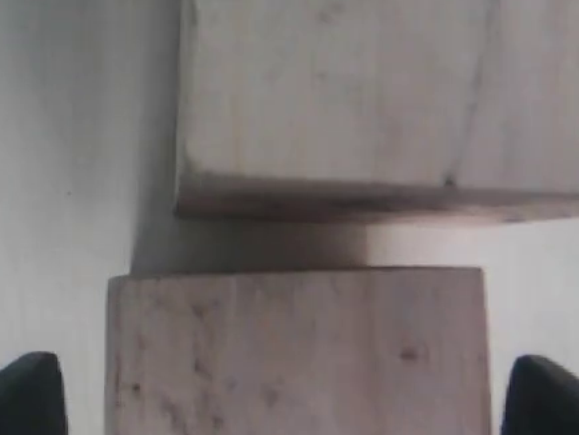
Need depth of the second-biggest cube near (294,418) from the camera. Answer in a sentence.
The distance from the camera to the second-biggest cube near (294,418) is 10 cm.

Could you estimate how far the point at (134,300) is from the camera? Answer in a sentence.
The estimated depth of the point at (134,300) from the camera is 9 cm.

In the actual world, the second-biggest cube near (294,418) is how far from the point at (451,198)? Answer in a sentence.
The distance of the second-biggest cube near (294,418) from the point at (451,198) is about 4 cm.

